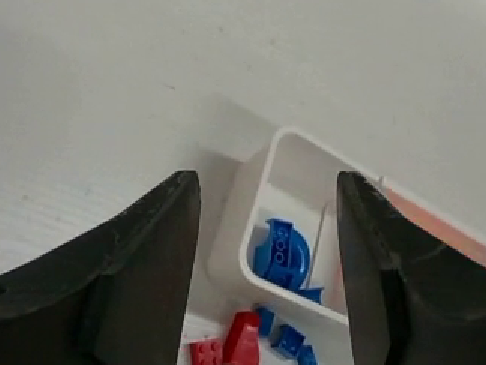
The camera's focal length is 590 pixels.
> I need to know whether the small blue brick seen at (290,340) is less than 0.15 m from the hand's fingertips. True or false?
False
